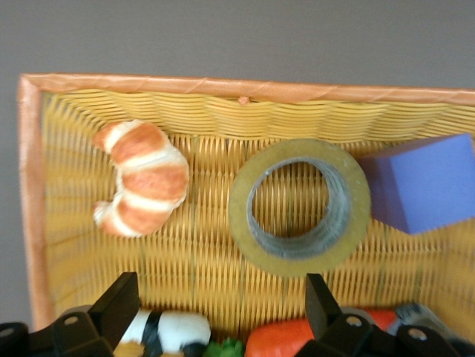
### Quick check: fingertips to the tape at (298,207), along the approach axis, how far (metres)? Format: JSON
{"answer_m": 0.116}

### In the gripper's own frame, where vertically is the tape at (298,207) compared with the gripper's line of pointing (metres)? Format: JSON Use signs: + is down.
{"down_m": -0.028}

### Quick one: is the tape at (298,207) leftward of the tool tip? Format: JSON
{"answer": false}

